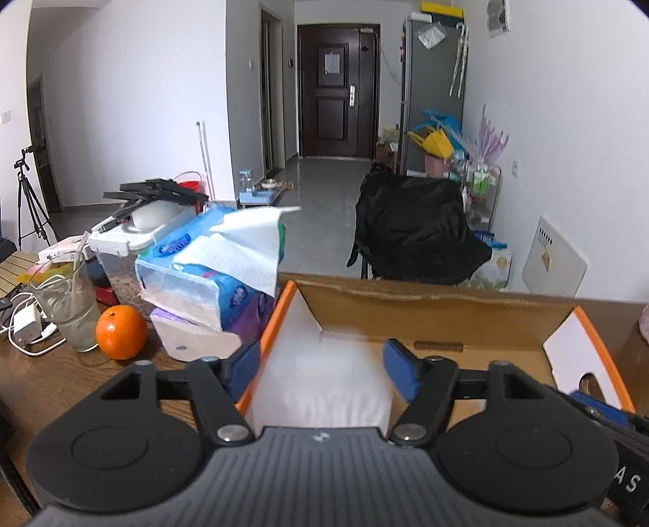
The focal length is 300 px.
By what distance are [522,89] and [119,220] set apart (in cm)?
179.4

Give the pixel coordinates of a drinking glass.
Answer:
(71, 300)

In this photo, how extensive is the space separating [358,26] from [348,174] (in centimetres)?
220.4

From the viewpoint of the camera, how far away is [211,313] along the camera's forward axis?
233 millimetres

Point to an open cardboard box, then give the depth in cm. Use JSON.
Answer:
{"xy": [426, 312], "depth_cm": 28.7}

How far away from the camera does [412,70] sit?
6.877 ft

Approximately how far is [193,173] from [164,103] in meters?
0.710

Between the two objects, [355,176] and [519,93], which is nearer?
[519,93]

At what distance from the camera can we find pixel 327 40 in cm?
330.2

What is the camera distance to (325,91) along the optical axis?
3.736 metres

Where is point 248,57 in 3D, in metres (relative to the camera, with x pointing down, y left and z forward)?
(-1.961, 0.690, 2.232)

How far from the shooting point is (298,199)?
9.184 feet

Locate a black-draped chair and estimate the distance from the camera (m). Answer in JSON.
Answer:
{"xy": [413, 231], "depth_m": 1.285}

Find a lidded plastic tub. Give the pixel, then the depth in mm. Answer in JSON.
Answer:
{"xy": [134, 238], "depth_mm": 270}

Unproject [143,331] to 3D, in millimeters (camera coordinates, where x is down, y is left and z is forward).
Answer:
(67, 196, 286)

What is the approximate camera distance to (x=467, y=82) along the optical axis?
1990 mm

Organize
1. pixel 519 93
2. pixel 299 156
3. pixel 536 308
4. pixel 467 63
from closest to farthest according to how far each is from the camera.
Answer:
1. pixel 536 308
2. pixel 519 93
3. pixel 467 63
4. pixel 299 156

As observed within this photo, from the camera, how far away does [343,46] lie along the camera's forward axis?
3.336 meters

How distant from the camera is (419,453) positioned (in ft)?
0.171

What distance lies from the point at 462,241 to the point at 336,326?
103.2 centimetres

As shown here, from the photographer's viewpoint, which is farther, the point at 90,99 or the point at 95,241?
the point at 90,99
